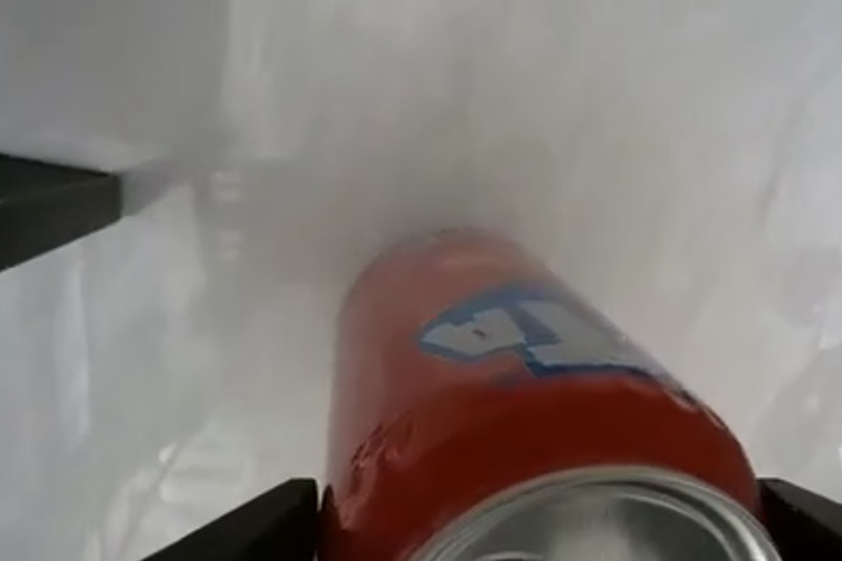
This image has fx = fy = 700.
To point straight at the red can at 519,425, the robot's hand shifts in its camera picture up.
The arm's lateral step to align the jaws with the red can at 519,425 is 0.3 centimetres left.
